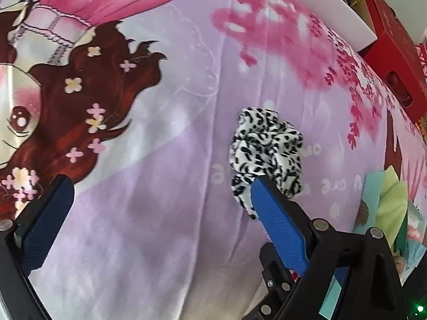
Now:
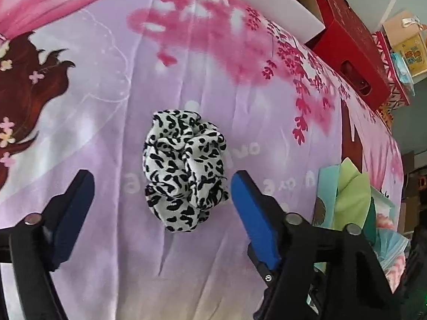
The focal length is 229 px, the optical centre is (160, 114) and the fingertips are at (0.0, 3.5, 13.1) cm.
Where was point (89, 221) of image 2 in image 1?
[177, 208]
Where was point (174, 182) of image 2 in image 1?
[263, 173]
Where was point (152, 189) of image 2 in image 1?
[239, 179]
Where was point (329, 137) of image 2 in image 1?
[375, 145]
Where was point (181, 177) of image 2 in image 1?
[268, 169]
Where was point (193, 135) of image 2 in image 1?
[277, 132]
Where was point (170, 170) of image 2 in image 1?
[258, 162]
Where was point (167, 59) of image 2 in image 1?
[249, 60]
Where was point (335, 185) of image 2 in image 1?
[379, 190]
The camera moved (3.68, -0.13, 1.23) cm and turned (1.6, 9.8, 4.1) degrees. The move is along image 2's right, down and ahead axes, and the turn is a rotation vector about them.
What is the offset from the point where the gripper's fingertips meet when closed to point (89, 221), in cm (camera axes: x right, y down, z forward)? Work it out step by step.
Match in image 1: (177, 208)
Lens distortion: too large to triangulate
Depth ≈ 13.2 cm
Right of the camera ≈ -4.6 cm
Down from the camera ≈ 6.9 cm
From the fingertips = (right, down, depth) - fingertips = (-4.6, 6.9, 13.2) - (0.0, 3.5, 13.1) = (-4.6, 3.4, 0.1) cm
Would closing now pinch that exact spot? no
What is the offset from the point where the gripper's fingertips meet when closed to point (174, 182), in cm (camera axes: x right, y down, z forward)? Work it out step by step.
Match in image 1: (263, 173)
Lens distortion: too large to triangulate
Depth ≈ 12.7 cm
Right of the camera = (x - centre x) × depth / focal length = (174 - 160) × 12.7 / 229 = 0.8 cm
Down from the camera = (y - centre y) × depth / focal length = (182 - 114) × 12.7 / 229 = 3.8 cm
From the fingertips = (right, down, depth) - fingertips = (0.8, 3.8, 12.7) - (0.0, 3.5, 13.1) = (0.8, 0.3, -0.4) cm
Would closing now pinch that exact spot? yes
